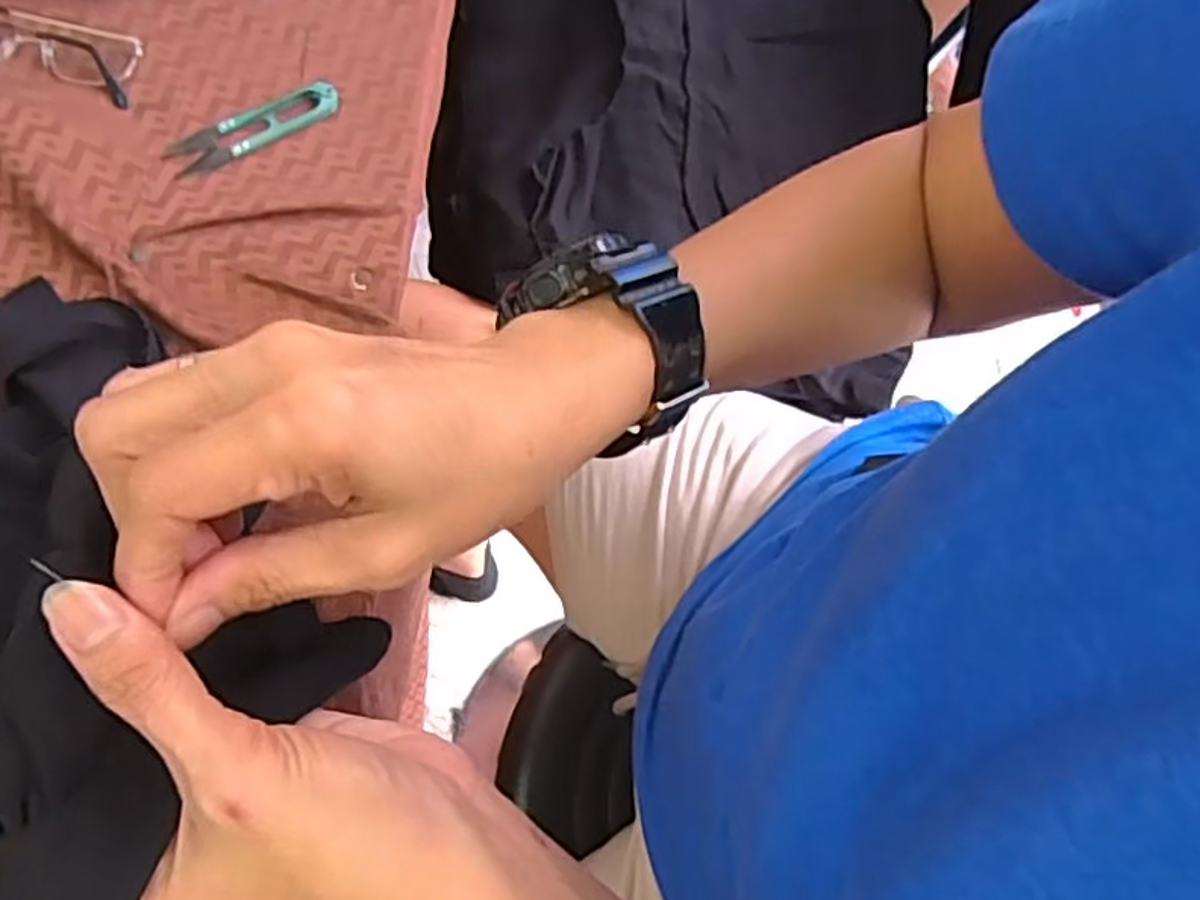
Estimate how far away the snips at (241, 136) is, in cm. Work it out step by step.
Opposite edges: (166, 160), (333, 86)
True span ≈ 10.3 cm
Span in pixels = √((333 − 166)² + (160 − 86)²) = 183 px
Focal length ≈ 880 px
Depth = focal length × true span / span in pixels = 880 × 10.3 / 183 = 49.5 cm
